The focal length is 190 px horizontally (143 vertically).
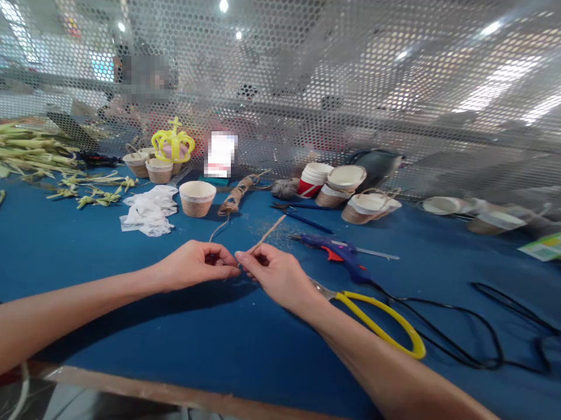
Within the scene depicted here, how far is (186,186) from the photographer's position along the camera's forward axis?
327 mm

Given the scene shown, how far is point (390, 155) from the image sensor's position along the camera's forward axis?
53.8cm

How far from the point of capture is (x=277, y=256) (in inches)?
9.49

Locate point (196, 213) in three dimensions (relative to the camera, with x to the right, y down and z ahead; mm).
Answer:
(-170, 11, 352)

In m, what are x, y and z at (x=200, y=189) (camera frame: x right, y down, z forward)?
(-0.155, -0.055, 0.338)

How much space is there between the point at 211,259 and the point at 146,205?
0.705 feet

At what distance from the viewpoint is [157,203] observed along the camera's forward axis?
33.2cm

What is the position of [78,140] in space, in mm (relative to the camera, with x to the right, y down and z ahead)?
(-666, -320, 444)

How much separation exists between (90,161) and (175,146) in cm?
30.4

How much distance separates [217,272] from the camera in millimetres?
210

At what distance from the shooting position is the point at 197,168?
1.820 ft

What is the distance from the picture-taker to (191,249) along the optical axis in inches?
8.17

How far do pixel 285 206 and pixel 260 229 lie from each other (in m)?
0.141

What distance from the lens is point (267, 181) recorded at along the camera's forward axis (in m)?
0.597

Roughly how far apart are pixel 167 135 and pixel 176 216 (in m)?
0.285

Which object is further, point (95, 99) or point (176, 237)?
point (95, 99)

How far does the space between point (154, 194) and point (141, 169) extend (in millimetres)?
148

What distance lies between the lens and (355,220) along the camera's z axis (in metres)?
0.519

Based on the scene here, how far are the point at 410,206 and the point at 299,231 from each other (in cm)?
45.6
